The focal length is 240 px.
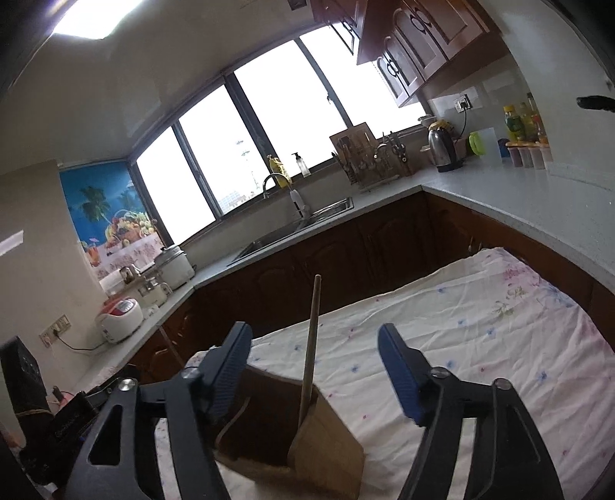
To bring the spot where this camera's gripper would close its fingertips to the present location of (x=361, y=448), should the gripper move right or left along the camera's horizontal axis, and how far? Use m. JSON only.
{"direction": "right", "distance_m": 0.049}

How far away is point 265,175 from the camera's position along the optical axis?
1753 mm

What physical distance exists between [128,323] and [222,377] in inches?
53.55

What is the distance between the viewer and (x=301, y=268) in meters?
1.211

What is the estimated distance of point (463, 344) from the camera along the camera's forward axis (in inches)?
10.01

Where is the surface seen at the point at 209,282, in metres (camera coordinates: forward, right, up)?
(1.312, -0.612, -0.115)

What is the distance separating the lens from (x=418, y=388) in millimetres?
66

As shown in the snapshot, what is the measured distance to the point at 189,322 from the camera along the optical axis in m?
1.210

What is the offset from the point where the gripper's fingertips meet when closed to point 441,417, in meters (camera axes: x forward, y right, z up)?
(-0.078, 0.037, -0.009)

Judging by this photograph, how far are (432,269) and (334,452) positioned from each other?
1.160 metres

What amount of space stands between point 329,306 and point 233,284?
1.824ft

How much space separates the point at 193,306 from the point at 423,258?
132.6 cm

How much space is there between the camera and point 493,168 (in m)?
0.680

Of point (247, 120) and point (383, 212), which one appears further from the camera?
point (247, 120)

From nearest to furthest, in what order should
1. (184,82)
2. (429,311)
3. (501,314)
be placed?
(501,314) < (429,311) < (184,82)

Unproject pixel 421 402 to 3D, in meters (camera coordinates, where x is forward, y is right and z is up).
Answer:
(0.064, 0.037, -0.047)

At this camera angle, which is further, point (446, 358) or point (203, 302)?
point (203, 302)

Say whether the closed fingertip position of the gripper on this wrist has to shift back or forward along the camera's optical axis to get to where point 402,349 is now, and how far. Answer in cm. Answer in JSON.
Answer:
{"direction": "back", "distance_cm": 4.1}

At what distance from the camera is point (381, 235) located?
1.097m

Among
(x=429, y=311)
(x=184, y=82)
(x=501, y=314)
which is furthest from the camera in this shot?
(x=184, y=82)

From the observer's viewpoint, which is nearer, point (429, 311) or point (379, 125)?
point (429, 311)

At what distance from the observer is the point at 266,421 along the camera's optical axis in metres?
0.171

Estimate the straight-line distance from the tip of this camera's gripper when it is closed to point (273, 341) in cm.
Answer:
37.6

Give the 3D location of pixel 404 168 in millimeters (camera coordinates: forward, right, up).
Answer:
(1281, 558, 576)

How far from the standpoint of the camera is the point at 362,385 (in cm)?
28.7

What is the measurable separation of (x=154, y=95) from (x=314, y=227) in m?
1.698
